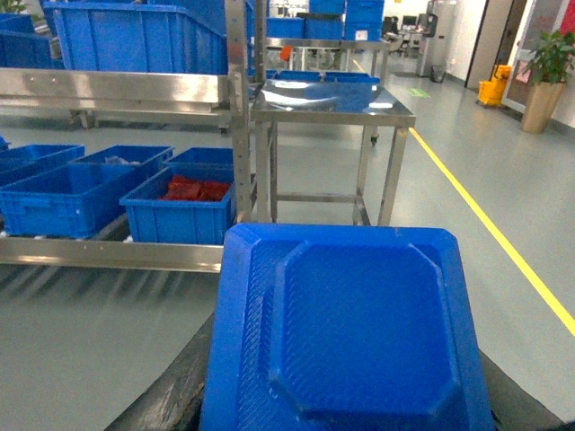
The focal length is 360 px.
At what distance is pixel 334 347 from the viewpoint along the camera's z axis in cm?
6.3

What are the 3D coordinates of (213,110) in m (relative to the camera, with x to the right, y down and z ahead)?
(-0.231, -0.323, 1.020)

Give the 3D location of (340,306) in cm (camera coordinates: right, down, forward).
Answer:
(0.8, 1.5, 6.5)

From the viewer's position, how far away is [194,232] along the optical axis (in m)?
1.24

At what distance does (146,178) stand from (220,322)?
1768 millimetres

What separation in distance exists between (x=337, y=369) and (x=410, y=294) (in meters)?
0.02

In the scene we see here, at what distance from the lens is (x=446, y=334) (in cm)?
6.3

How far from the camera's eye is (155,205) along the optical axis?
1.19m

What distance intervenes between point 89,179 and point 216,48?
838 millimetres

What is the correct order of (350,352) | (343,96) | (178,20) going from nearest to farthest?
(350,352)
(178,20)
(343,96)

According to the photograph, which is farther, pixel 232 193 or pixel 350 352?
pixel 232 193

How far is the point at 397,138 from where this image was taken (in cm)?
122.1

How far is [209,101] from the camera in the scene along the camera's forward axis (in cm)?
97.2

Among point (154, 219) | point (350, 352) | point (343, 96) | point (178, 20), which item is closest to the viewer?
point (350, 352)

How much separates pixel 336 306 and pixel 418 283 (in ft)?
0.05

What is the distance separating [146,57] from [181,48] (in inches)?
3.69

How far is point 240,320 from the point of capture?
6.5 centimetres

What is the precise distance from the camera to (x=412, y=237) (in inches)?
2.72

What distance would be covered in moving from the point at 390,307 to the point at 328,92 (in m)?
1.57

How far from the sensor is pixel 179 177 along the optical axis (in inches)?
63.25

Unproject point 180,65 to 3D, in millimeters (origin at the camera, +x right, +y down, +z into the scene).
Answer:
(-300, -418, 941)

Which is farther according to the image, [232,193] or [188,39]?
[232,193]

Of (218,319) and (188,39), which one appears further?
(188,39)
